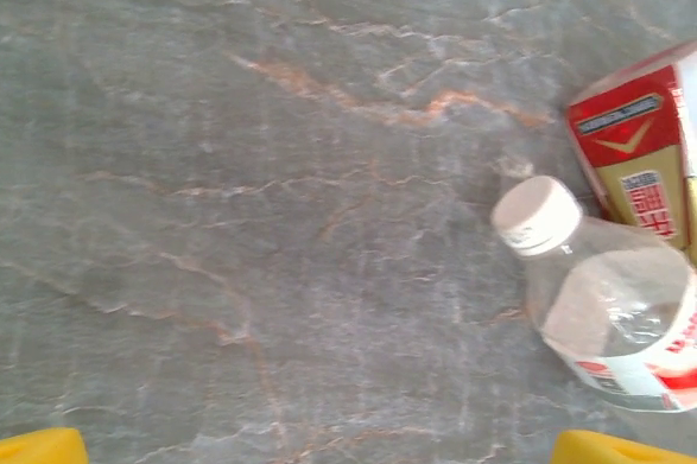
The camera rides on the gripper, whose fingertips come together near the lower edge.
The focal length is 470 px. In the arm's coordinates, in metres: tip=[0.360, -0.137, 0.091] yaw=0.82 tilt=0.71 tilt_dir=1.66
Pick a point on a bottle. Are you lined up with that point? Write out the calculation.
Bottle: pixel (610, 294)
Where the gripper would land if lowered vertically: (206, 390)
Gap right in the picture ~ 0.154 m
Gap up in the picture ~ 0.031 m
Picture right, in the arm's axes = (cos(yaw), sin(yaw)) = (cos(0.82), sin(0.82)) = (0.682, 0.731)
Picture up, in the arm's axes = (-sin(yaw), cos(yaw)) = (-0.731, 0.682)
Move = gap right * picture right + gap up * picture up = 0.154 * (0.682, 0.731) + 0.031 * (-0.731, 0.682) = (0.082, 0.134) m
Target = tip + move = (0.360, -0.137) + (0.082, 0.134) = (0.442, -0.003) m
Length of the move = sqrt(0.082**2 + 0.134**2) = 0.157 m
Lined up (within 0.02 m)? 0.157 >= 0.02, so no
